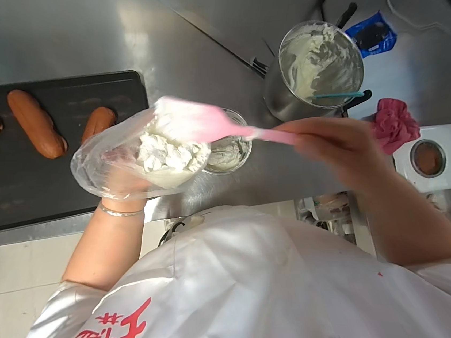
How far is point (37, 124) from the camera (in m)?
0.511
